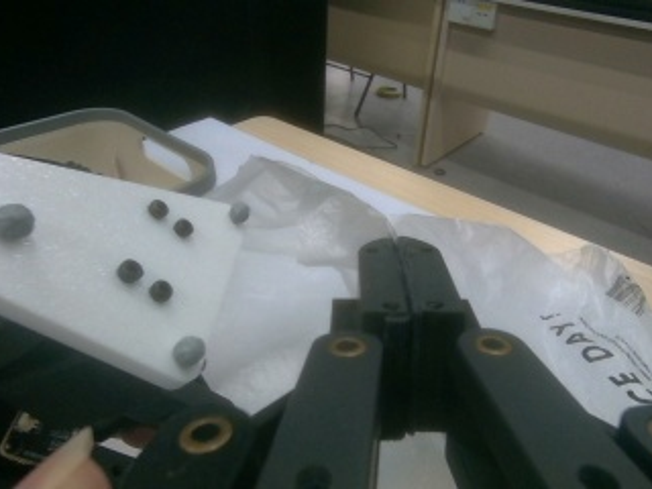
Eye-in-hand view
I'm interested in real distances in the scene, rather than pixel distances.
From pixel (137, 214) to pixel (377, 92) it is 274 centimeters.
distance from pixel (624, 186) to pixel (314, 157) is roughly 188 centimeters
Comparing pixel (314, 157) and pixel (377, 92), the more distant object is pixel (377, 92).
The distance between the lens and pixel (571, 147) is 217 centimeters.
